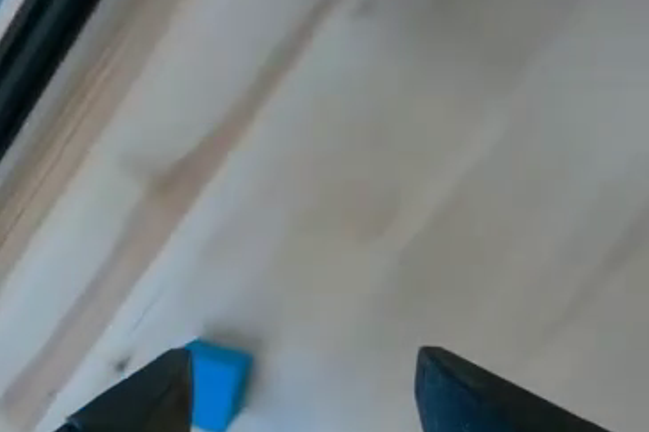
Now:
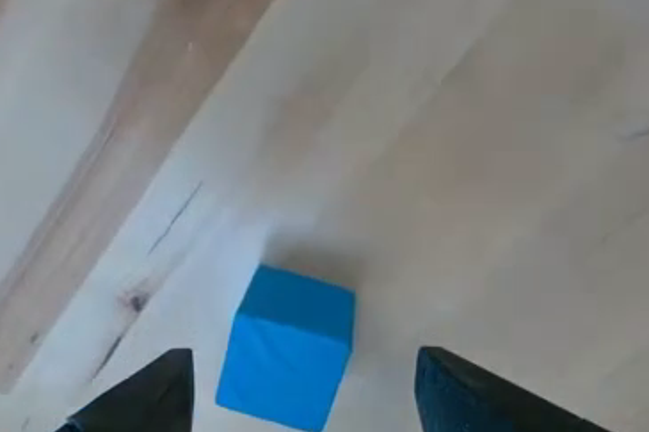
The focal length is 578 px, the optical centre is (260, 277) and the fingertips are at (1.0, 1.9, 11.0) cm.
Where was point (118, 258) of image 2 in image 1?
[110, 337]
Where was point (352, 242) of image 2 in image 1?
[252, 323]
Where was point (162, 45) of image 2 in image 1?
[144, 211]
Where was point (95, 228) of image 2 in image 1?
[99, 317]
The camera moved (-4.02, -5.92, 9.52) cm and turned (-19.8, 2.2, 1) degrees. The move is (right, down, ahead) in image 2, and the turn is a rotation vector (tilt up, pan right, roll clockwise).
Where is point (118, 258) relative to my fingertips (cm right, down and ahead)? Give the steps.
Match in image 1: (110, 337)
Lens distortion: small
Without the rotation = (110, 337) rotated by (19.8, -2.2, -1) degrees = (81, 137)
Disparity in y = 137 - 258 = -121 px
Pixels from centre = 137 - 277 = -140 px
Depth = (focal length * move down - pixels from centre * move ahead) / disparity = (578 * (-5.92) - (-140) * 9.52) / (-121) = (-3421.76 - (-1332.8)) / (-121) = -2088.96 / (-121) = 17.3 cm
Right of the camera = (x - centre x) * depth / focal length = (118 - 260) * 17.3 / 578 = -4.3 cm
Down from the camera = (y - centre y) * depth / focal length = (258 - 277) * 17.3 / 578 = -0.6 cm
Offset = (right, down, depth) - fingertips = (-4.3, -0.6, 17.3) - (1.0, 1.9, 11.0) = (-5.3, -2.5, 6.3) cm
Between the fingers? no
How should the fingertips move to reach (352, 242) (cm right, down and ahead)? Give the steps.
Match in image 1: (252, 323)
Lens distortion: small
Without the rotation = (252, 323) rotated by (19.8, -2.2, -1) degrees = (228, 120)
Disparity in x = 228 - 352 = -124 px
Pixels from centre = 228 - 260 = -32 px
Depth = (focal length * move right - pixels from centre * move ahead) / disparity = (578 * (-4.02) - (-32) * 9.52) / (-124) = (-2323.56 - (-304.64)) / (-124) = -2018.92 / (-124) = 16.3 cm
Right of the camera = (x - centre x) * depth / focal length = (352 - 260) * 16.3 / 578 = 2.6 cm
Down from the camera = (y - centre y) * depth / focal length = (242 - 277) * 16.3 / 578 = -1.0 cm
Offset = (right, down, depth) - fingertips = (2.6, -1.0, 16.3) - (1.0, 1.9, 11.0) = (1.6, -2.9, 5.3) cm
Between the fingers? no
